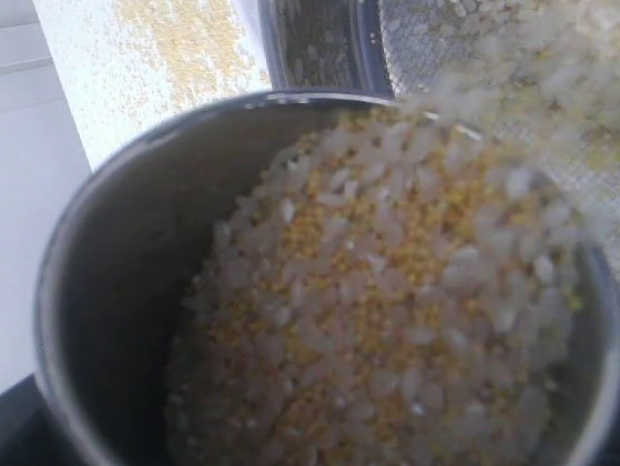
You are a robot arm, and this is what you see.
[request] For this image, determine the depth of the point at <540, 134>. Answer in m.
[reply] approx. 0.172m
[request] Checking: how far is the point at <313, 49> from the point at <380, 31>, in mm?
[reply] approx. 27mm
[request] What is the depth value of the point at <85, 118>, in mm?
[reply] approx. 476mm
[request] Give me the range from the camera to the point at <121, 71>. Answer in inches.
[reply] approx. 15.4in
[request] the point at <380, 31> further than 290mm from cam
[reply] no
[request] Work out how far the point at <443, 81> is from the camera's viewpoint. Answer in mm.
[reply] approx. 187mm
